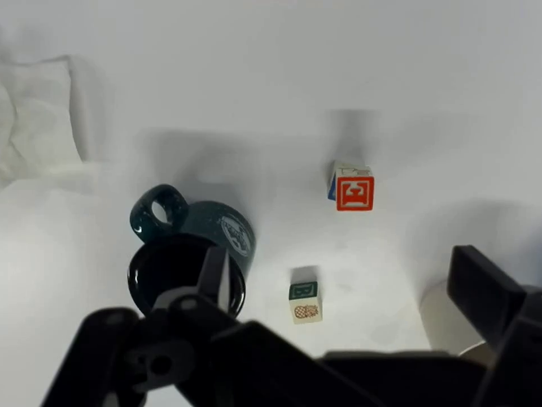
Report the depth value at the red-topped letter block near x=354, y=193. (in centimetres) Return JSON. -> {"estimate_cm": 34.2}
depth from camera for the cream cup near x=445, y=322
(in centimetres) Return JSON. -> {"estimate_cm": 37.4}
Based on this photo, what's the distance between the cream cup near x=445, y=322 and the red-topped letter block near x=354, y=193? (in centimetres) Return JSON. -> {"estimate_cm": 14.8}
From the camera's viewpoint, is the point at x=494, y=76 closer in than the point at x=205, y=301? Return JSON. -> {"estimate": false}
What depth does the camera see the point at x=510, y=285 at? (in centimetres) Return JSON. -> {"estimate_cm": 12.7}
What's the depth to the point at x=314, y=35? (in centimetres) Return JSON. -> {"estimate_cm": 35.7}
what depth is the point at x=519, y=180 at
(in centimetres) Return JSON. -> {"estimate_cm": 38.2}
